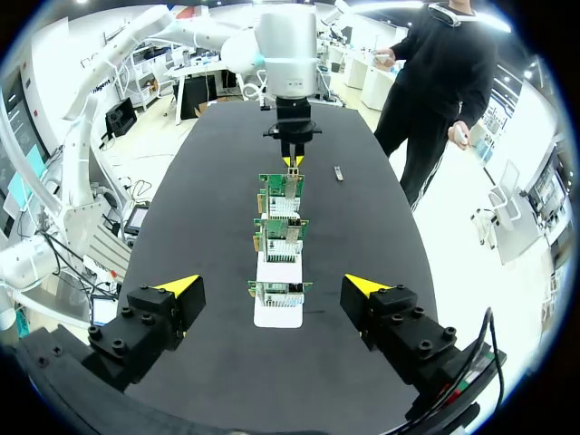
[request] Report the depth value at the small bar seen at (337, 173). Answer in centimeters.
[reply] Approx. 47.6 centimeters.
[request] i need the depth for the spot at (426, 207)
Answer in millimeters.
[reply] Approx. 1375 millimeters.
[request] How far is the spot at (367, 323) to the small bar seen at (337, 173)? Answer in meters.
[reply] Approx. 0.445 meters.
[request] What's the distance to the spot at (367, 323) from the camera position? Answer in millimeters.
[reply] Approx. 72 millimeters.
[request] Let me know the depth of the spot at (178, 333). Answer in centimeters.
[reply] Approx. 6.7 centimeters.
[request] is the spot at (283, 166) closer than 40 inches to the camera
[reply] Yes.
